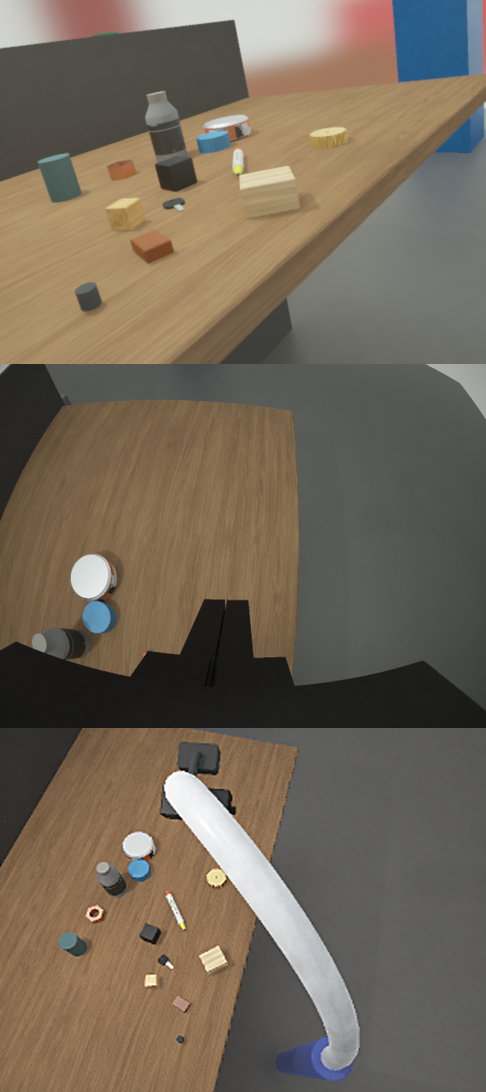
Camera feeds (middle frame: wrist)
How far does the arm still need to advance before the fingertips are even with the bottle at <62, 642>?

11.3 cm along the approach axis.

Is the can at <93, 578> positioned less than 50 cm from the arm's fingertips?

Yes

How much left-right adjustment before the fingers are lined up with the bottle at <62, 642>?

Close to 25.1 cm left.

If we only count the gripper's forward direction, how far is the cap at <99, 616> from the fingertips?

18.8 cm more.

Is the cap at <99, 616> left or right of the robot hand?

The answer is left.

